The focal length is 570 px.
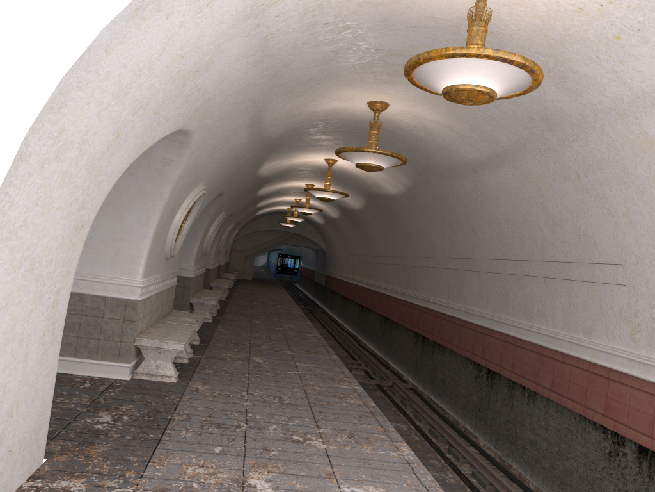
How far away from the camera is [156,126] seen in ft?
15.0

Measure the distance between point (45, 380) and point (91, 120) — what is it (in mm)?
1894

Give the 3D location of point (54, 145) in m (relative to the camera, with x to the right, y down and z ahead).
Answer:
(-1.47, -0.54, 3.05)

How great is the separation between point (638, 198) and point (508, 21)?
2.36 m

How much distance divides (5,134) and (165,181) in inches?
85.3

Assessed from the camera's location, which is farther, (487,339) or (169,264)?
(487,339)

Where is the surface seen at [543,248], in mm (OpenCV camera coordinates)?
(3062, 41, 8046)

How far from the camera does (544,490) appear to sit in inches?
308

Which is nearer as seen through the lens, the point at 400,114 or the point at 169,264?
the point at 400,114

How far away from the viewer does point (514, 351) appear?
29.6ft

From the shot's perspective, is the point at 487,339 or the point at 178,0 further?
the point at 487,339

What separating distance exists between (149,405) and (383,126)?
5444 mm

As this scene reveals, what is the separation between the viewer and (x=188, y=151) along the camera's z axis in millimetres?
6251

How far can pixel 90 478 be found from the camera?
405 cm

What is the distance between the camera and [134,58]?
329cm

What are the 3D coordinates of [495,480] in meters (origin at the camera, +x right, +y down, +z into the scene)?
(2.29, 3.18, 7.73)

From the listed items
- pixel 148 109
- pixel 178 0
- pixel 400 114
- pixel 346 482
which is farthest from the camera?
pixel 400 114

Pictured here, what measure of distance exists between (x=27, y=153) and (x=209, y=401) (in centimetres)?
429

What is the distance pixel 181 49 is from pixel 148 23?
2.17 ft

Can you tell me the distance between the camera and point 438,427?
10103mm

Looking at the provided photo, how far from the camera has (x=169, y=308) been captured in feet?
32.0

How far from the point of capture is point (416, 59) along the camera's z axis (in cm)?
399

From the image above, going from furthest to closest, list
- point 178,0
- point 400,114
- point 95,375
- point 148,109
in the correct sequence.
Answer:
point 400,114, point 95,375, point 148,109, point 178,0
